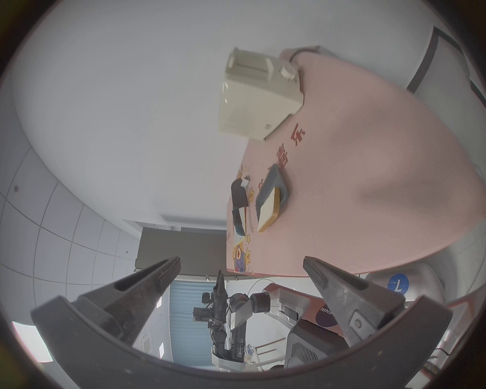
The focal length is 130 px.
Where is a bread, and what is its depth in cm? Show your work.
Location: (269, 209)
Opposite edges: (266, 229), (273, 187)
Size in the image = √((273 − 266)² + (229 − 187)²) = 43 px
Actual size ≈ 10.5 cm
Depth = focal length × actual size ÷ size in the image = 130 × 10.5 ÷ 43 = 31.7 cm
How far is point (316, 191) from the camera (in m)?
0.187
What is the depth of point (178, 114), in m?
0.505
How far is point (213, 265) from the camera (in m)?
1.234
